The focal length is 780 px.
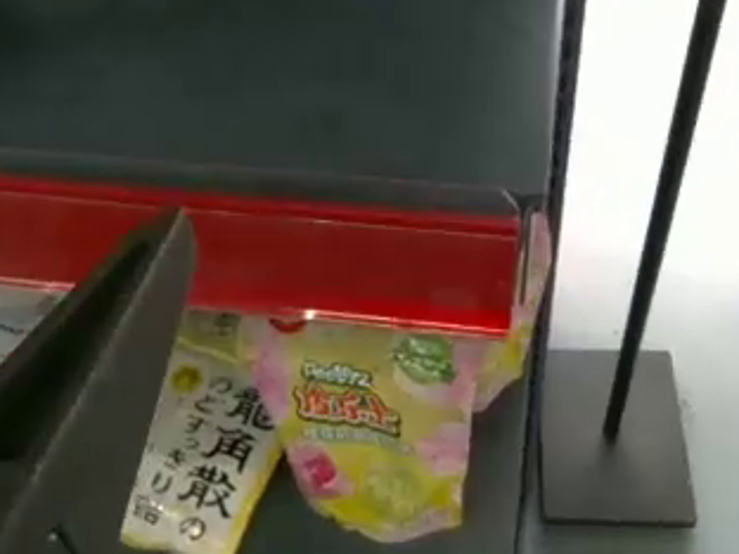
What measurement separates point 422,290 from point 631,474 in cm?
90.9

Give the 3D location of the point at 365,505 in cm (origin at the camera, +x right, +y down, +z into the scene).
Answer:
(-0.1, 16.1, 55.1)

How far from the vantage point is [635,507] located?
100.4 centimetres

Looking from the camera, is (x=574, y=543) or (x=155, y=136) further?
(x=574, y=543)

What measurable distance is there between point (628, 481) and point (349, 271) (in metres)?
0.913

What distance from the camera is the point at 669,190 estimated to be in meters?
0.757

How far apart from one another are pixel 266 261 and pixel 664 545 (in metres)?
0.930

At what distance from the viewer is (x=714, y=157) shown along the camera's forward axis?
4.441 ft

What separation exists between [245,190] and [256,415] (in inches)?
16.57

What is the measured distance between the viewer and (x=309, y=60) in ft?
0.900

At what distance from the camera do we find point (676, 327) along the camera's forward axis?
116.7 centimetres

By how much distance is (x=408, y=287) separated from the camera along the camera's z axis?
230mm

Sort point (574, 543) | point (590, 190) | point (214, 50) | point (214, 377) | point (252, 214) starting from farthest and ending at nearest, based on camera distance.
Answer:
point (590, 190), point (574, 543), point (214, 377), point (214, 50), point (252, 214)

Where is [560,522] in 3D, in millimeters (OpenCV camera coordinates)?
(254, 326, 1017)

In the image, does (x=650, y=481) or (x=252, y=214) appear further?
(x=650, y=481)

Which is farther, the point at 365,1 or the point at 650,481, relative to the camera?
the point at 650,481

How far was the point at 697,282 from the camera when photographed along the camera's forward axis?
1.207m

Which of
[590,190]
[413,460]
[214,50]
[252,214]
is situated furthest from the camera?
[590,190]

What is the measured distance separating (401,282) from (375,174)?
3.3cm

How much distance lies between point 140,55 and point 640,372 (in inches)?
38.65

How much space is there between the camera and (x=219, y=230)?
0.775ft

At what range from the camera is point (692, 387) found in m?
1.108

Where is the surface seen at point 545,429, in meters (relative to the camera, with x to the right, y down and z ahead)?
(0.251, 0.216, 1.084)
